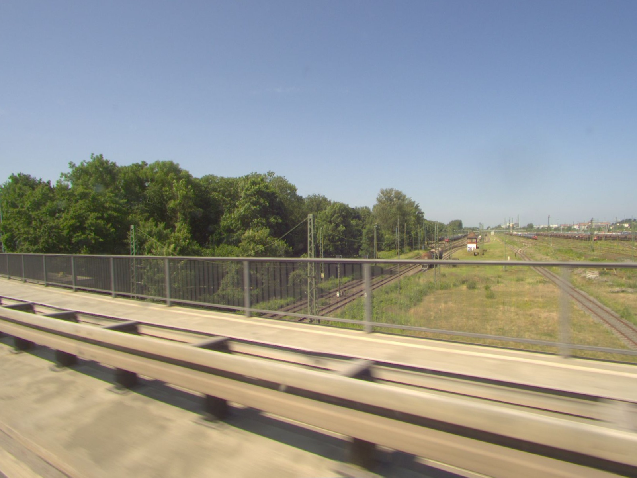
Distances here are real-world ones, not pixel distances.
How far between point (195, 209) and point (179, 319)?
241 ft

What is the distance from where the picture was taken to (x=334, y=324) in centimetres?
4101

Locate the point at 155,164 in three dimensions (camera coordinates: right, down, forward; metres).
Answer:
(-30.37, -13.30, 75.46)

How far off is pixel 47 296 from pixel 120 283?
2.66 meters

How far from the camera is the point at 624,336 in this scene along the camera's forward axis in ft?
114

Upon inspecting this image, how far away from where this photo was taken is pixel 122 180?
74224 millimetres

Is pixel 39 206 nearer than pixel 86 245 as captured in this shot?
No

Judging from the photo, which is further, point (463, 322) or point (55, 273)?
point (463, 322)

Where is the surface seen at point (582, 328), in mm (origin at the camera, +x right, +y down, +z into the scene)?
(25555, 8329, 36207)

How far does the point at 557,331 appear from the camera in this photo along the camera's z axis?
35393 millimetres

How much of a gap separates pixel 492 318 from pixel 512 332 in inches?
236

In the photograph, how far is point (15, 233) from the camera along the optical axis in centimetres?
4976

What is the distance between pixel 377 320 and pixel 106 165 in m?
54.8

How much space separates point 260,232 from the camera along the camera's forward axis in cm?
6058

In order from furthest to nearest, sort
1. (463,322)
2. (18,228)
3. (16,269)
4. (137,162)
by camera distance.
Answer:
(137,162) > (18,228) > (463,322) > (16,269)

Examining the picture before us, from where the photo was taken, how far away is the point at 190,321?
6755mm

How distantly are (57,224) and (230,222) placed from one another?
32.8 metres

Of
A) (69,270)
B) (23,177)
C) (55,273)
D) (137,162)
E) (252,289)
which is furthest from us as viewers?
(137,162)

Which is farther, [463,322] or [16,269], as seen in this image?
[463,322]

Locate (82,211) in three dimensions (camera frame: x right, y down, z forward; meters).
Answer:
(-29.80, -3.29, 51.46)

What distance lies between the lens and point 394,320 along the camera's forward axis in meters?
40.4

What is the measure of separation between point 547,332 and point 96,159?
241 ft

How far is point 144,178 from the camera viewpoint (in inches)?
3010
